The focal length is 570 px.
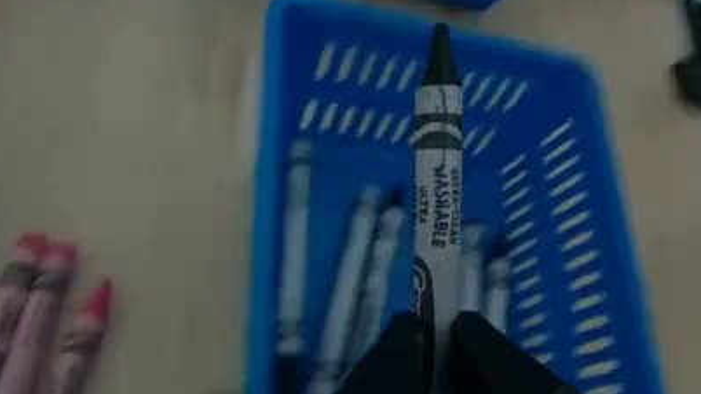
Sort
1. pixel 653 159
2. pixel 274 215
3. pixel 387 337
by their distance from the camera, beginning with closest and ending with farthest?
pixel 387 337 → pixel 274 215 → pixel 653 159

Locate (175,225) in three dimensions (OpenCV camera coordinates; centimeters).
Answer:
(-5.8, 1.0, 19.2)

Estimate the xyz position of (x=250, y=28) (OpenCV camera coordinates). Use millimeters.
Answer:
(-40, -67, 237)

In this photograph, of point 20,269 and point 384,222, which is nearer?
point 20,269

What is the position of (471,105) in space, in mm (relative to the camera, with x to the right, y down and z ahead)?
(44, -33, 207)

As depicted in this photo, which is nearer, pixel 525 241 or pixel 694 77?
pixel 525 241

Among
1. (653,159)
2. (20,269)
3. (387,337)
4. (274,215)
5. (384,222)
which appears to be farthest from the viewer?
(653,159)

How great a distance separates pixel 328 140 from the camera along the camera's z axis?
0.710 feet

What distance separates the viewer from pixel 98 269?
179 mm

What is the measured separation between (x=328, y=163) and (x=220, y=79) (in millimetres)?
53

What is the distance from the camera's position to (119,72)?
212 mm

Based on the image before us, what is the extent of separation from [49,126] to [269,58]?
87 millimetres

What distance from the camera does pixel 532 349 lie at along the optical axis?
191 millimetres

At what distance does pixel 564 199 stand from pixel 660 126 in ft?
0.421

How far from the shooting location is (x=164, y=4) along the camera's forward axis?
23.1 cm

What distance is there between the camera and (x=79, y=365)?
0.160 metres

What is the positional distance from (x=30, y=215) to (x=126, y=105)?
50 mm

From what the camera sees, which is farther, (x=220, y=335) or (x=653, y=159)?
(x=653, y=159)

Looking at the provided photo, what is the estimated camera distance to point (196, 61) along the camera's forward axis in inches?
8.79

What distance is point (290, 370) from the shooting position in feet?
0.559

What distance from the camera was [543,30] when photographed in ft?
0.944

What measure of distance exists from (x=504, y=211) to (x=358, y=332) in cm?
7.8

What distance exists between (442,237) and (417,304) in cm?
1.3
